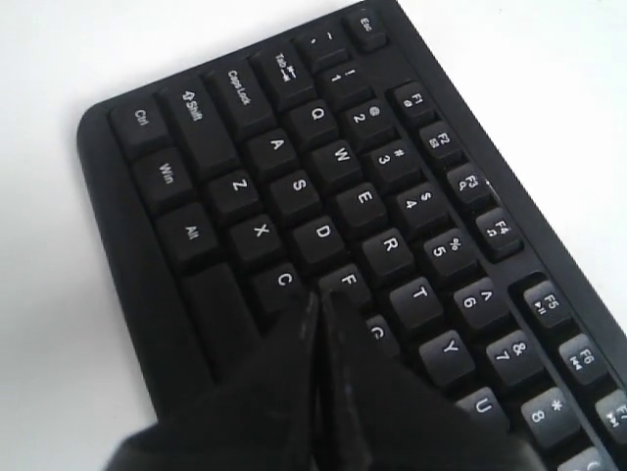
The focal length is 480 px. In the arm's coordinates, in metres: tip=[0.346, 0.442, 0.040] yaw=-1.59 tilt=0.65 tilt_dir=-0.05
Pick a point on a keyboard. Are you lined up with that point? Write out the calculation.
Keyboard: pixel (295, 186)
Spot straight below the gripper: (312, 354)
Gap right in the image ≈ -0.007 m
Gap up in the image ≈ 0.056 m
Image right, in the arm's axes = (cos(yaw), sin(yaw)) = (cos(-1.59), sin(-1.59)) = (-0.019, -1.000)
Image up, in the arm's axes = (-sin(yaw), cos(yaw)) = (1.000, -0.019)
Move = gap right × image right + gap up × image up = -0.007 × (-0.019, -1.000) + 0.056 × (1.000, -0.019) = (0.056, 0.006) m
New position = tip + move = (0.346, 0.442) + (0.056, 0.006) = (0.402, 0.448) m
Distance to move = √(0.056² + 0.006²) = 0.056 m
Lined up (within 0.02 m)? 0.056 ≥ 0.02, so no
